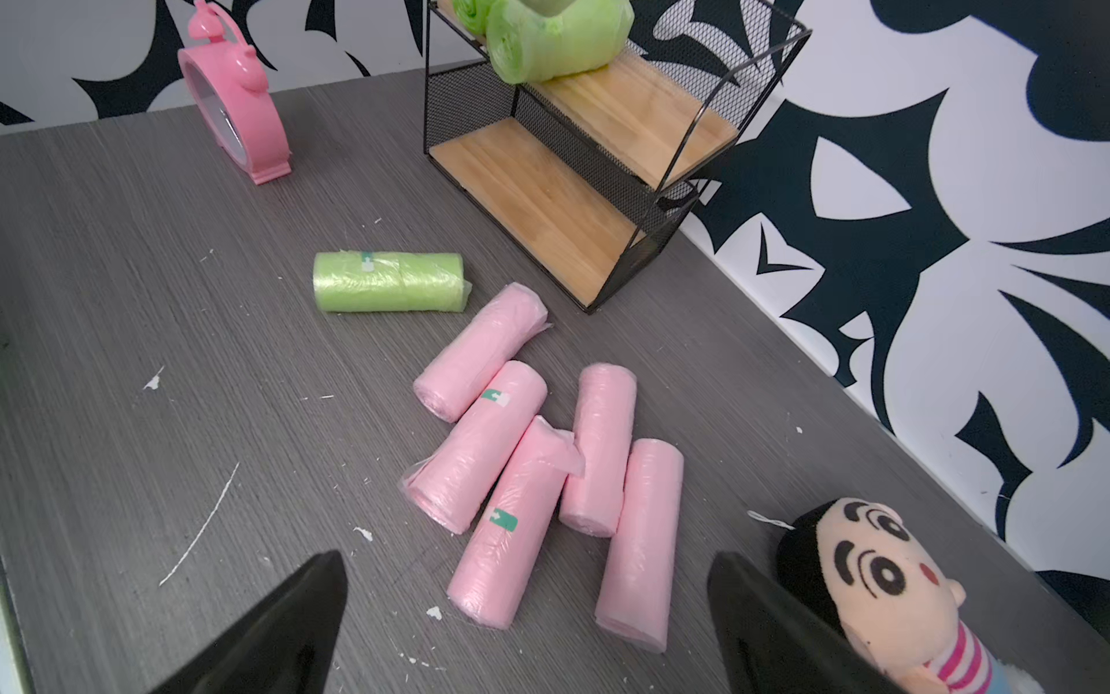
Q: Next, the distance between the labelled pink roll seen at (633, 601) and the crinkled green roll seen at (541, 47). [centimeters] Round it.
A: 40
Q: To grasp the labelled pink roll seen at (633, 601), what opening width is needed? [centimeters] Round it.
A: 5
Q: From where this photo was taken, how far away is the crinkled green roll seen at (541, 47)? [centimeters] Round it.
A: 31
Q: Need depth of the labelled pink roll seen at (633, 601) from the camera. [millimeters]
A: 276
